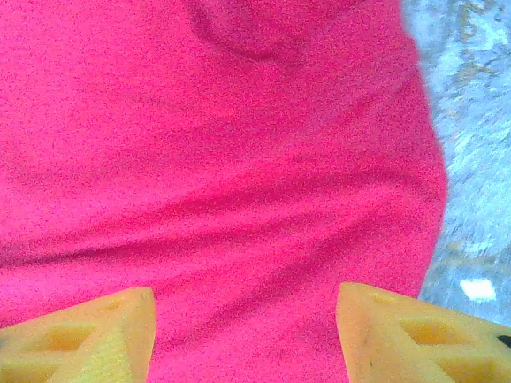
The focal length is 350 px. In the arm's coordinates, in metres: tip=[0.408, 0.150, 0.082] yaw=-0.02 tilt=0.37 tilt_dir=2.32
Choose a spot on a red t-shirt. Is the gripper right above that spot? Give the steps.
Red t-shirt: pixel (201, 130)
Going straight down, the gripper lands at: (280, 228)
Offset right in the image ≈ -0.034 m
Offset up in the image ≈ 0.042 m
Image right, in the arm's axes = (cos(yaw), sin(yaw)) = (cos(-0.02), sin(-0.02)) = (1.000, -0.020)
Image up, in the arm's axes = (-sin(yaw), cos(yaw)) = (0.020, 1.000)
Move = offset right · image right + offset up · image up = -0.034 · (1.000, -0.020) + 0.042 · (0.020, 1.000) = (-0.033, 0.043) m
Goal = tip + move = (0.408, 0.150) + (-0.033, 0.043) = (0.375, 0.193) m
Distance to move = √((-0.033)² + 0.043²) = 0.054 m
Lined up (within 0.02 m)? 0.054 ≥ 0.02, so no
